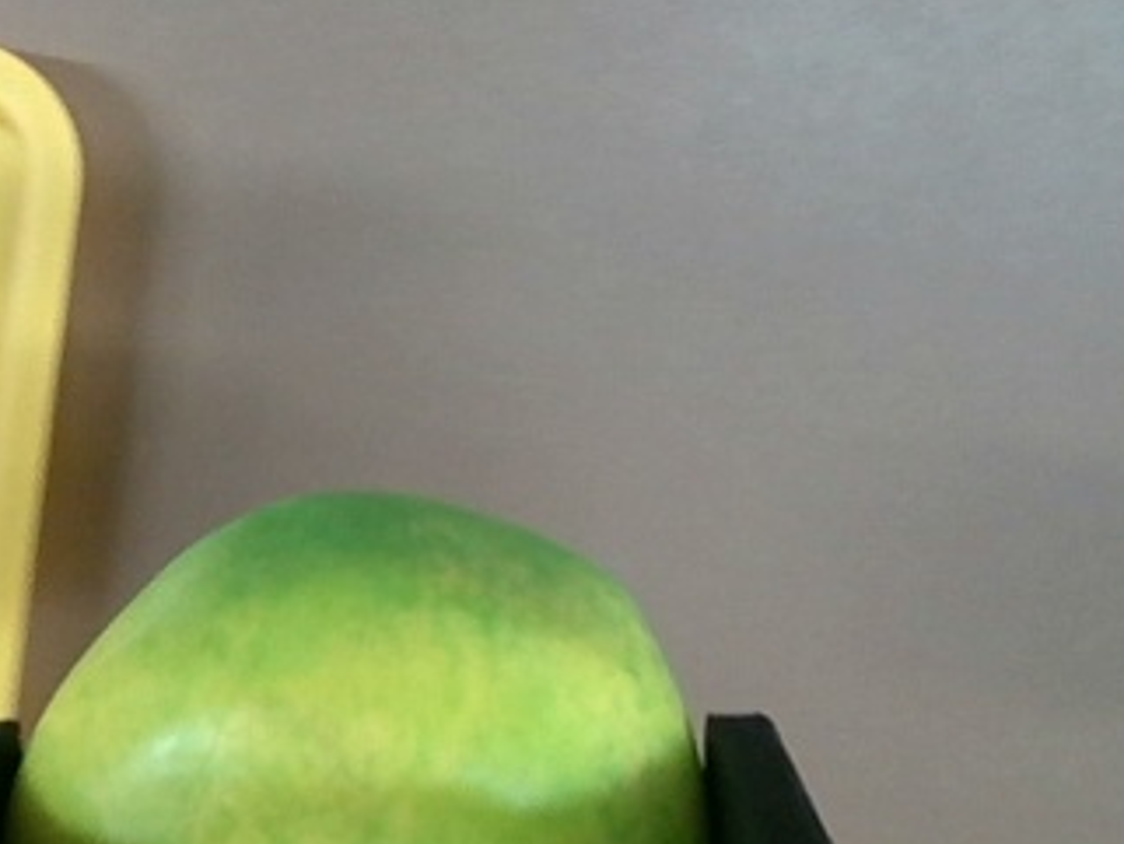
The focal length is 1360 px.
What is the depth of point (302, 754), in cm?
12.9
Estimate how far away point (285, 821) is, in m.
0.126
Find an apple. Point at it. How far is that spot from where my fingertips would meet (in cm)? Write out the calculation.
Where the fingertips would meet: pixel (363, 758), depth ≈ 16.4 cm
Apple: pixel (355, 810), depth ≈ 12.7 cm
Forward = object depth - fingertip depth = 12.7 - 16.4 = -3.7 cm
Right of the fingertips ≈ 0.2 cm
Down from the fingertips ≈ -0.9 cm
Distance = √(forward² + right² + down²) = √((-3.7)² + 0.2² + (-0.9)²) = 3.8 cm
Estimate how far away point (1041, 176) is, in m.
0.399
